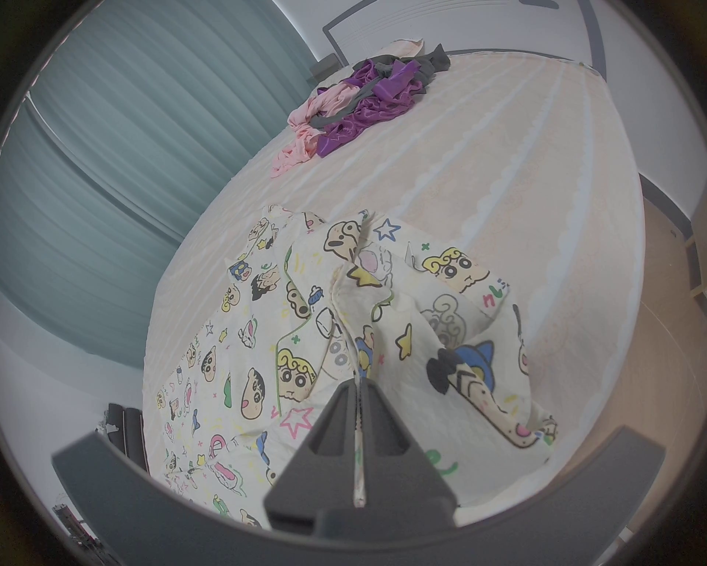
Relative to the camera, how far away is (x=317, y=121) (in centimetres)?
39.5

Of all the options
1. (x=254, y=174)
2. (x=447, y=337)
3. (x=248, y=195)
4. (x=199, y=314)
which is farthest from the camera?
(x=254, y=174)

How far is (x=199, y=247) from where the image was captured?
1.832 feet

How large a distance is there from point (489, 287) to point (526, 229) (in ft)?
0.216

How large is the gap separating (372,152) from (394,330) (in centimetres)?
28.6

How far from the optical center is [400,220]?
0.177 m

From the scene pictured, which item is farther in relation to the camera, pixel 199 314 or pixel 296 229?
pixel 199 314

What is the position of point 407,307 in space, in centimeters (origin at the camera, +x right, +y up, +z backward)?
(3.6, -1.6, -12.2)

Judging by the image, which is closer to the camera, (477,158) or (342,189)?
(477,158)

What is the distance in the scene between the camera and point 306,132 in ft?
1.397

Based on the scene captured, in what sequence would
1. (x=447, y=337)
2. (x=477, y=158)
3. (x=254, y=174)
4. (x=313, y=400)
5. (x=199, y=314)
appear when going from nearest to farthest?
(x=447, y=337) < (x=313, y=400) < (x=477, y=158) < (x=199, y=314) < (x=254, y=174)

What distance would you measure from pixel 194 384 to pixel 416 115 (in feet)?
2.020

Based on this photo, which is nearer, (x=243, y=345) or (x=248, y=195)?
(x=243, y=345)

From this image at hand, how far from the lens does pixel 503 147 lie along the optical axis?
0.159 metres

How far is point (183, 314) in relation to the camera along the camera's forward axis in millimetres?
379

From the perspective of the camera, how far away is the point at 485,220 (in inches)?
5.47

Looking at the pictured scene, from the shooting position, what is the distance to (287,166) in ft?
1.383

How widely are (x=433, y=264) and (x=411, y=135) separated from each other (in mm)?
243

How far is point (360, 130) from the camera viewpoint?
332mm

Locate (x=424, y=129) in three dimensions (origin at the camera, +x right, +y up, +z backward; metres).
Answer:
(0.112, 0.243, -0.241)

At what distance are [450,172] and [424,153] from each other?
0.061 metres

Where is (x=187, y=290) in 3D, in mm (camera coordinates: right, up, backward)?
(-472, -19, -435)

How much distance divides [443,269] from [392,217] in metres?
0.077
